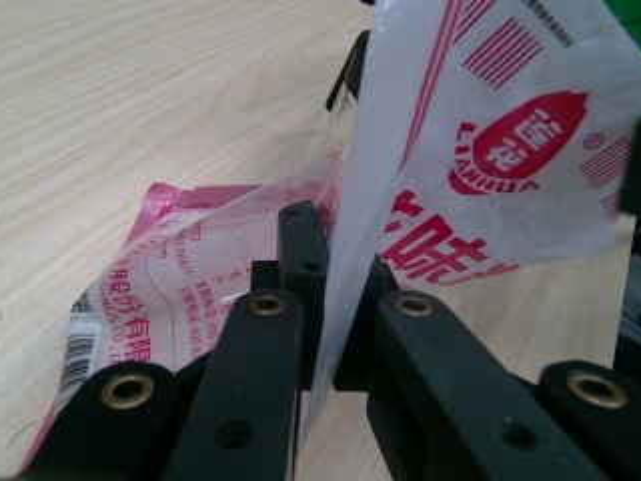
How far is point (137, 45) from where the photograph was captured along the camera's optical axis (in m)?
0.271

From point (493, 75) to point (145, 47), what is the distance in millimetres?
256

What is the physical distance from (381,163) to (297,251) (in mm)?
25

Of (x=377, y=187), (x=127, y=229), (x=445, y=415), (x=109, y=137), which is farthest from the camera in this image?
(x=109, y=137)

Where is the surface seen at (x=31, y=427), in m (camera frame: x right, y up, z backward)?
(-0.094, -0.061, -0.132)

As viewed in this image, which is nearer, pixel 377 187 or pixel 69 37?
pixel 377 187

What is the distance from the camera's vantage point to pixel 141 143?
0.222m

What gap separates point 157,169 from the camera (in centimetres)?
21.4

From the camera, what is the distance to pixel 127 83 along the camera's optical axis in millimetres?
246

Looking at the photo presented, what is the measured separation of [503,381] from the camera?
0.193 ft

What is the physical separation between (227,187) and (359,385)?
15.3 centimetres

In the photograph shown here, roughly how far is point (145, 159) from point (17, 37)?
122 millimetres

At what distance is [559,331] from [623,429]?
202 millimetres

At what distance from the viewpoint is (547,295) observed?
9.77 inches

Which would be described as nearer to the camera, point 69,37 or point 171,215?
point 171,215

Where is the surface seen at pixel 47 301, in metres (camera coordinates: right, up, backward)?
(-0.105, -0.024, -0.158)

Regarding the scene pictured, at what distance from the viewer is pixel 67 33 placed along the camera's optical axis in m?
0.258

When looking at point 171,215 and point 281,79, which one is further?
point 281,79

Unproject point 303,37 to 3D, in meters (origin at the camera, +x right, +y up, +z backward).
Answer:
(-0.014, 0.161, -0.343)

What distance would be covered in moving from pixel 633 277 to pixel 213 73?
1.453m

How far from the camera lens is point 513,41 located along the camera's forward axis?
84 millimetres

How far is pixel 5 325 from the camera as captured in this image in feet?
0.485

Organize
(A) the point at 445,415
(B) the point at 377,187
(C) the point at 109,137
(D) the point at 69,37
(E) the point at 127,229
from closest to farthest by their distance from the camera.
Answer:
(A) the point at 445,415 → (B) the point at 377,187 → (E) the point at 127,229 → (C) the point at 109,137 → (D) the point at 69,37
